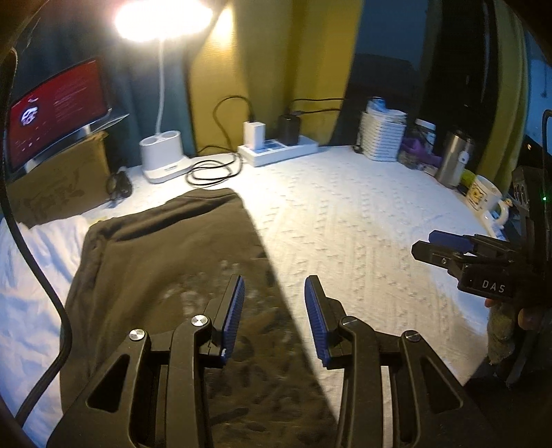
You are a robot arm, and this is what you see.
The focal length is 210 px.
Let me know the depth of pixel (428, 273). 245 mm.
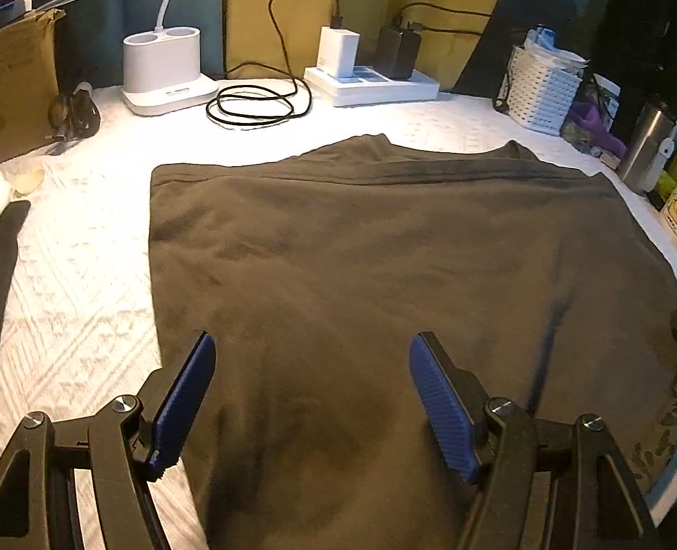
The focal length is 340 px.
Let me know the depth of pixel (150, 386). 80 mm.
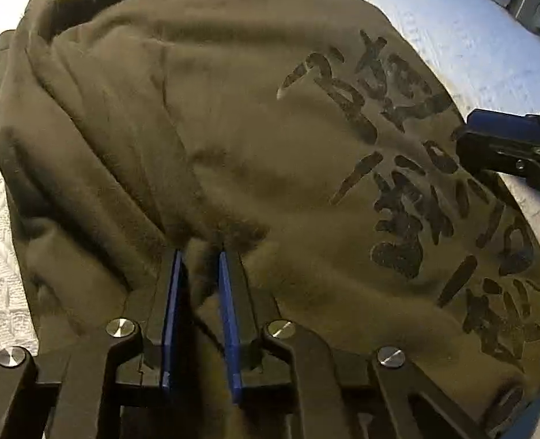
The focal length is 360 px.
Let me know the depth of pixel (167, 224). 118 mm.
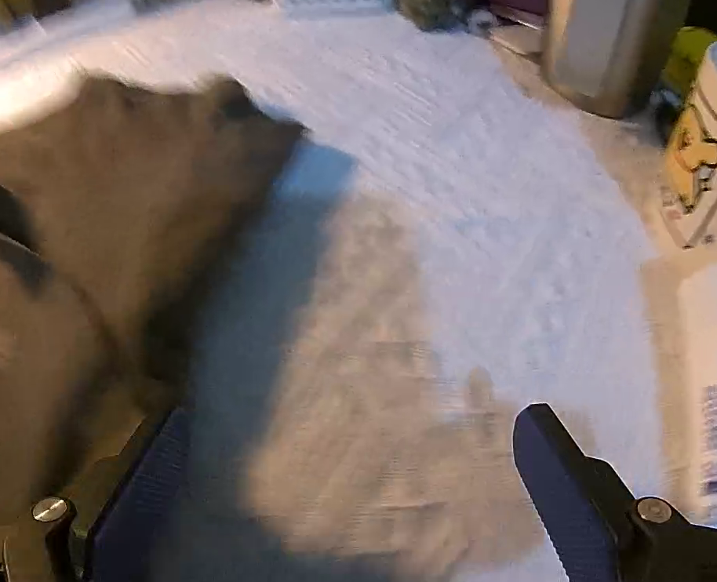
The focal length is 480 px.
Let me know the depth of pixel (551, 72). 227 mm.
